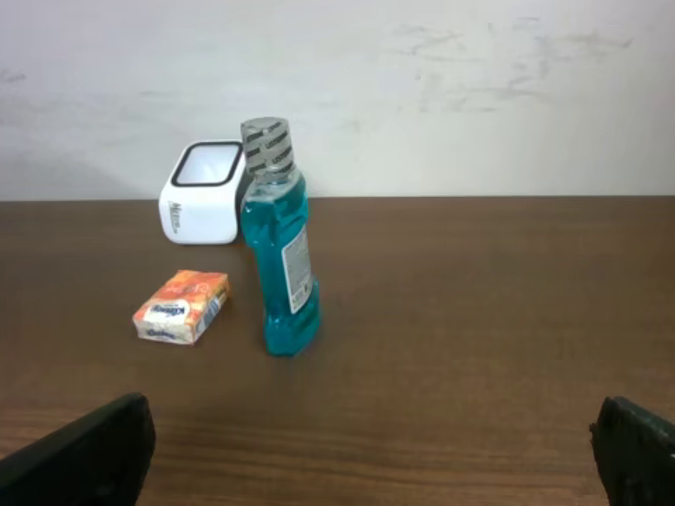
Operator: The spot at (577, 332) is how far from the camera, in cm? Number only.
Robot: 35.4
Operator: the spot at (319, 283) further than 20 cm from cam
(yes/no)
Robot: yes
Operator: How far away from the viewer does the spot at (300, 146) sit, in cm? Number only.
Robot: 62.0
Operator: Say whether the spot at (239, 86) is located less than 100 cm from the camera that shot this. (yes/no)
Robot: yes
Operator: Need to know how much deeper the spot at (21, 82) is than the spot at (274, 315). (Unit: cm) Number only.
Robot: 29.2
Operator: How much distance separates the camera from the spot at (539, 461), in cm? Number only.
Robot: 26.1
